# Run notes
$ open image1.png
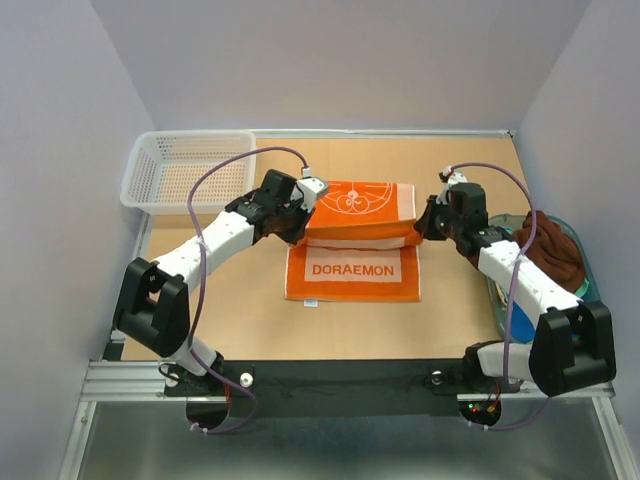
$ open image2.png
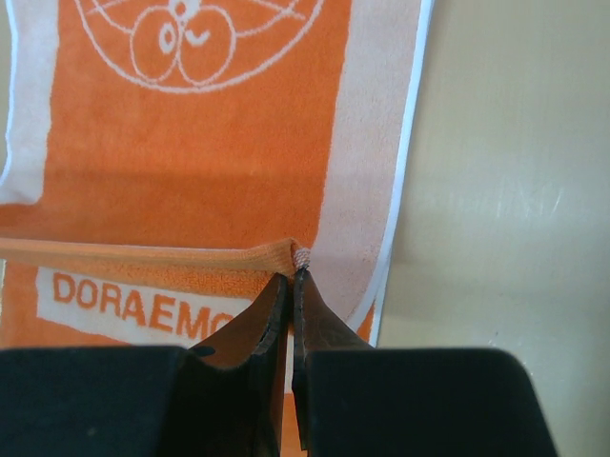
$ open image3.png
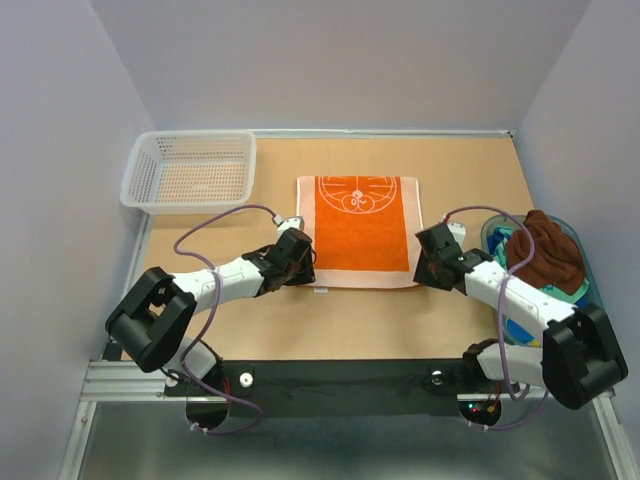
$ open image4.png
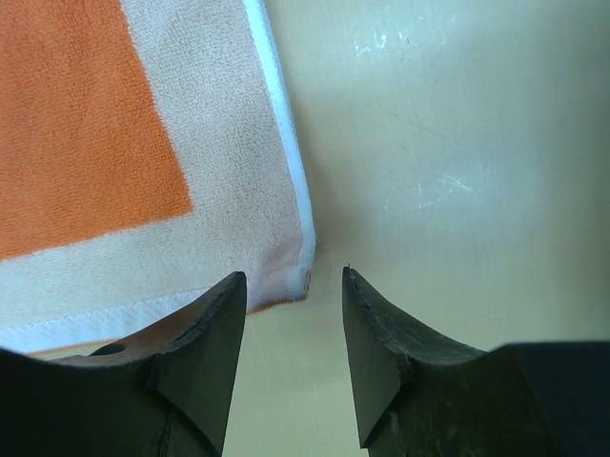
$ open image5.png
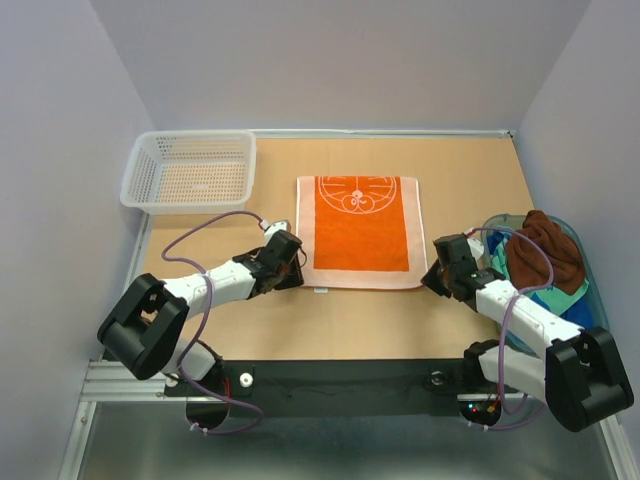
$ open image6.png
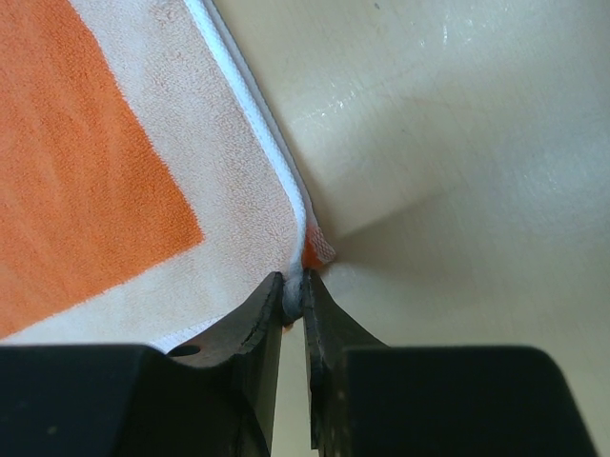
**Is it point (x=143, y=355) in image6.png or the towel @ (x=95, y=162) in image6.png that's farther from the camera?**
towel @ (x=95, y=162) in image6.png

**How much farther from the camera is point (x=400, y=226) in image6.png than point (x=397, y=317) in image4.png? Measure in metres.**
0.050

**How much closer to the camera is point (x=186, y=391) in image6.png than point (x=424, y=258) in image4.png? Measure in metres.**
0.133

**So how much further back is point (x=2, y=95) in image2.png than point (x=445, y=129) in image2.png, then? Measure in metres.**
0.108

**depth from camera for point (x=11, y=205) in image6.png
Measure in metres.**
0.206

